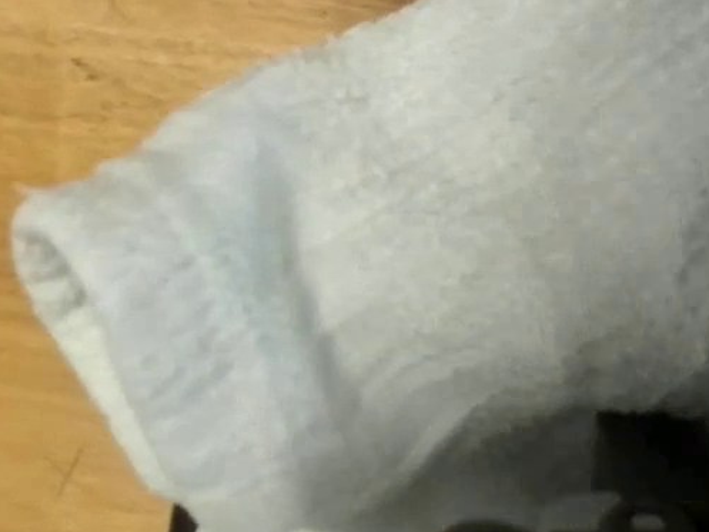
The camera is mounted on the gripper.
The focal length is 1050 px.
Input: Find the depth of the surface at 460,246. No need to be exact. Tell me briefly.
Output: Seen from the camera, the surface at 460,246 lies at a depth of 16 centimeters.
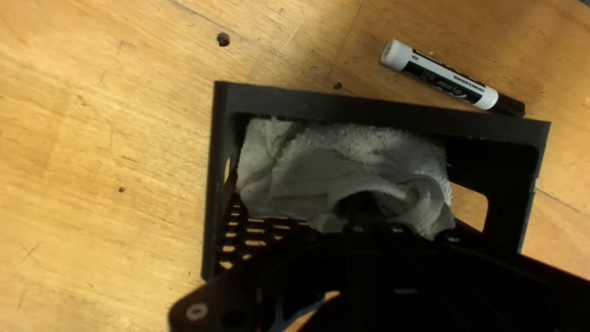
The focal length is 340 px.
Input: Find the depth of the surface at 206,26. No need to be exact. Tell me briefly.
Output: Seen from the camera, the surface at 206,26 lies at a depth of 24 centimeters.
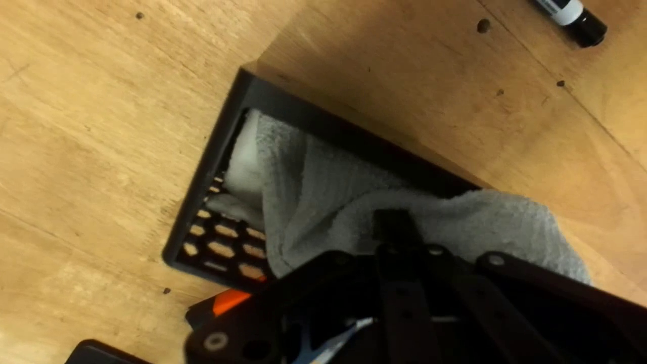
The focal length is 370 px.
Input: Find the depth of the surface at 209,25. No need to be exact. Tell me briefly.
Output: Seen from the camera, the surface at 209,25 lies at a depth of 23 centimeters.
